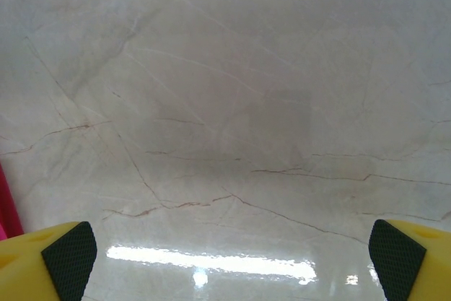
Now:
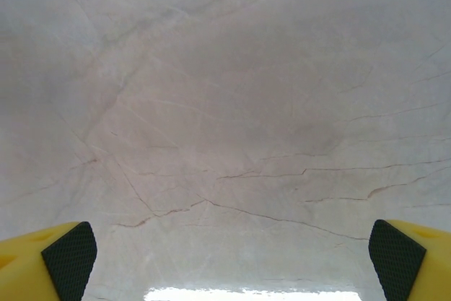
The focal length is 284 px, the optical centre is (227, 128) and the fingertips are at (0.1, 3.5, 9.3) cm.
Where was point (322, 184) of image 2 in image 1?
[387, 195]
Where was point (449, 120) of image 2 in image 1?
out of view
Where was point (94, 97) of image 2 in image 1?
[92, 41]
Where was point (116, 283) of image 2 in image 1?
[104, 281]
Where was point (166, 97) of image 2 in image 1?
[194, 55]
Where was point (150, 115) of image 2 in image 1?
[169, 77]
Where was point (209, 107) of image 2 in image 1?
[254, 77]
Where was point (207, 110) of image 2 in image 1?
[250, 81]
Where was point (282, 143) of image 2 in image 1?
[345, 138]
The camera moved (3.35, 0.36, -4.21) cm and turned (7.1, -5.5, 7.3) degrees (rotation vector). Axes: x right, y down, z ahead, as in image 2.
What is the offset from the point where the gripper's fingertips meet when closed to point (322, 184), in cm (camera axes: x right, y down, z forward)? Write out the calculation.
Same point in image 1: (387, 195)
Lens distortion: small
With the camera's turn undone = (387, 195) rotated by (-7.1, 5.5, -7.3) degrees = (442, 214)
Disparity in x = 442 − 322 = 120 px
Pixels from centre = 442 − 227 = 215 px
Depth = (focal length × move right − pixels from centre × move ahead) / disparity = (284 × 3.35 − 215 × (-4.21)) / 120 = (951.4 − (-905.15)) / 120 = 1856.55 / 120 = 15.5 cm
Right of the camera = (x − centre x) × depth / focal length = (322 − 227) × 15.5 / 284 = 5.2 cm
Down from the camera = (y − centre y) × depth / focal length = (184 − 128) × 15.5 / 284 = 3.1 cm
Offset = (right, down, depth) − fingertips = (5.2, 3.1, 15.5) − (0.1, 3.5, 9.3) = (5.1, -0.4, 6.2) cm
Between the fingers? no
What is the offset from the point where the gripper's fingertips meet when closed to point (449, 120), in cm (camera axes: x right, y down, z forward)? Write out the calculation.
Same point in image 1: out of view, so can't triangulate
Depth by eye ≈ 13.8 cm
Right of the camera = (x − centre x) × depth / focal length = (449 − 227) × 13.8 / 284 = 10.8 cm
Down from the camera = (y − centre y) × depth / focal length = (120 − 128) × 13.8 / 284 = -0.4 cm
Offset = (right, down, depth) − fingertips = (10.8, -0.4, 13.8) − (0.1, 3.5, 9.3) = (10.7, -3.9, 4.5) cm
Between the fingers? no
